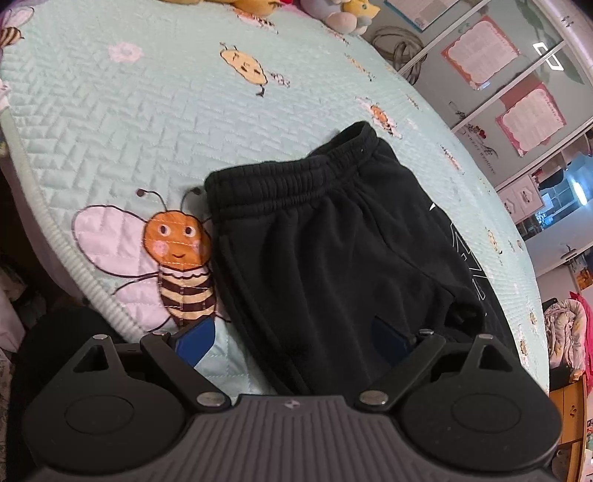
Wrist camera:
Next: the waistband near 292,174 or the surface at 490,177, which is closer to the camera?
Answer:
The waistband near 292,174
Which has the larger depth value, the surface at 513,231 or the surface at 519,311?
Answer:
The surface at 513,231
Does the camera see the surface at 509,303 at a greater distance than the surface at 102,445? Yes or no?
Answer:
Yes
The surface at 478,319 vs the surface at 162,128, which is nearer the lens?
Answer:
The surface at 162,128
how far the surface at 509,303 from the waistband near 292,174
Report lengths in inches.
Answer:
~29.8 inches
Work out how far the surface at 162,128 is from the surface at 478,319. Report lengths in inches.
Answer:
~16.8 inches
